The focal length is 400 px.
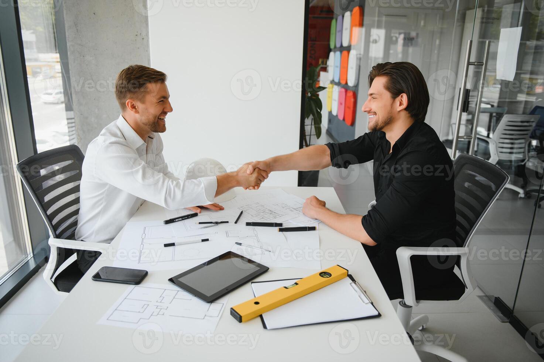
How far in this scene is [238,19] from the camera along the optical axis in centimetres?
324

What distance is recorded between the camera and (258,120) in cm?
345

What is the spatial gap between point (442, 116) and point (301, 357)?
291cm

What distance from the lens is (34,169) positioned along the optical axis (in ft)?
5.93

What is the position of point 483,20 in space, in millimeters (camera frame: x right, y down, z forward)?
(1483, -1125, 2811)

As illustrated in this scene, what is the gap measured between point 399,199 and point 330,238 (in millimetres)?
333

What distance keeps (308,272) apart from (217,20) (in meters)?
2.51

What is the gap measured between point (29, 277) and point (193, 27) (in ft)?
7.48

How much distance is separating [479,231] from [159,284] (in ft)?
9.13

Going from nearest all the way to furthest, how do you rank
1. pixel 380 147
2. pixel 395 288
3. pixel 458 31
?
pixel 395 288 < pixel 380 147 < pixel 458 31

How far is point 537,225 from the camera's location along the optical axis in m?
2.39

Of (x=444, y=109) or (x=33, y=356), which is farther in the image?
(x=444, y=109)

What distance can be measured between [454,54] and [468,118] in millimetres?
538

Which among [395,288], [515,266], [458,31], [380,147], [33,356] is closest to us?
[33,356]

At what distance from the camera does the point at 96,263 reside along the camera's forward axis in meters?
1.44

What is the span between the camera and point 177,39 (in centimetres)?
326

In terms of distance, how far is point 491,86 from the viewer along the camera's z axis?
278 centimetres

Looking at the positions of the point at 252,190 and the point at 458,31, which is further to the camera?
the point at 458,31

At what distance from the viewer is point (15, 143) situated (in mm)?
2865

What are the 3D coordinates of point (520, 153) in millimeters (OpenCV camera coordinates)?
(1579, -175, 2547)

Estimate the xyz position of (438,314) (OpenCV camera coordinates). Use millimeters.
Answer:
(1085, 868, 2605)

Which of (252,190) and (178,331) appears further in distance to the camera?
(252,190)

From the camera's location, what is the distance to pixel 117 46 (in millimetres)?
3426
